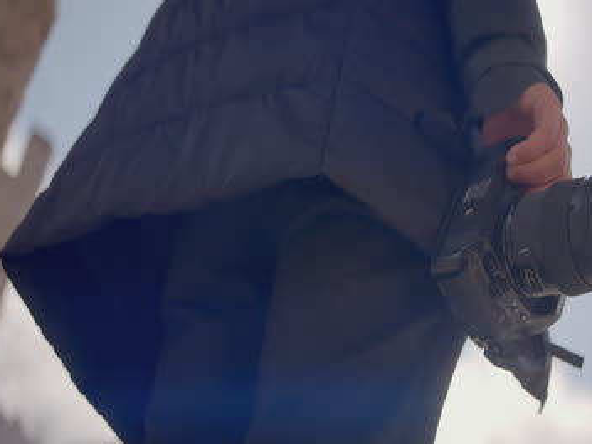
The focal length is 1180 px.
Operator: please estimate depth for the lens barrel
Answer in inches. Digits only.
Robot: 29.3
Operator: Straight-line distance, the dslr camera located at (525,258) to the lens barrel located at (569,237)? Answer in inches. Digits only.
Robot: 1.2
Operator: Guess how far the dslr camera is from the lens. Answer in inches. Digits only.
Robot: 29.4
